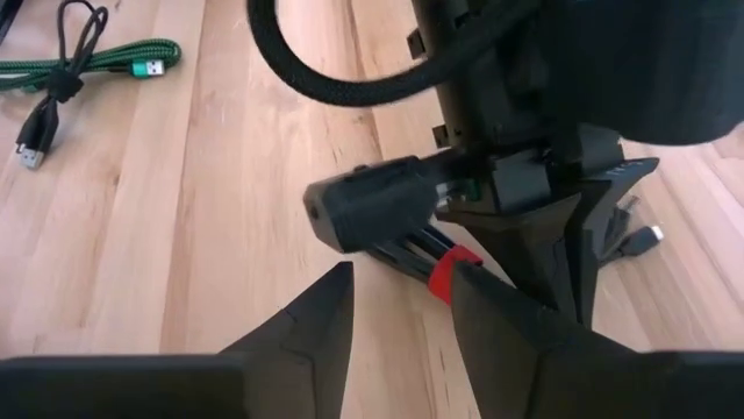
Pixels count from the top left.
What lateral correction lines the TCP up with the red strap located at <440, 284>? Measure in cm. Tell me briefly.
It's 2.4 cm to the right.

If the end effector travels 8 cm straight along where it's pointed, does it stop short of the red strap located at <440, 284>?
no

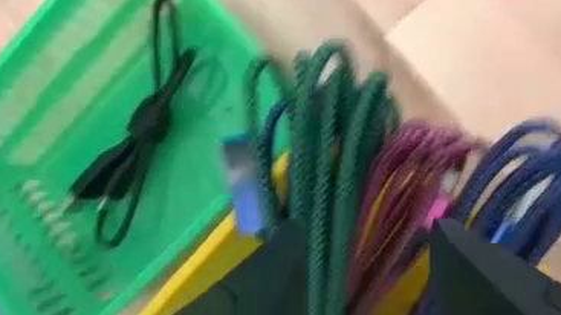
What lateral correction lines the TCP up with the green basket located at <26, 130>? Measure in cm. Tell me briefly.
It's 15.5 cm to the left.

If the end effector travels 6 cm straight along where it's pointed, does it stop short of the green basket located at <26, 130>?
yes

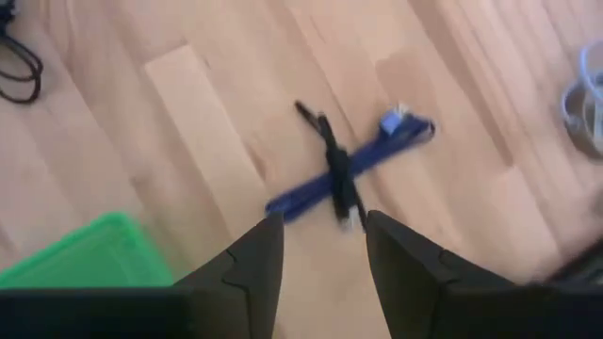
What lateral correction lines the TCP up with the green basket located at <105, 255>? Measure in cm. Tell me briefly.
It's 15.9 cm to the left.

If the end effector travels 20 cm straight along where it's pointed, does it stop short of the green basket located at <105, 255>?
no

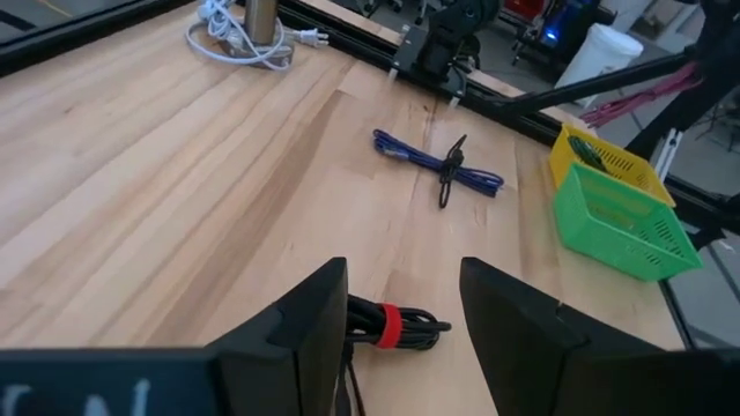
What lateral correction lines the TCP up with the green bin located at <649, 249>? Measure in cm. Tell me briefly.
It's 29.7 cm to the right.

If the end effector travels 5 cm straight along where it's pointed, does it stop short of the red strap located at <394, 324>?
yes

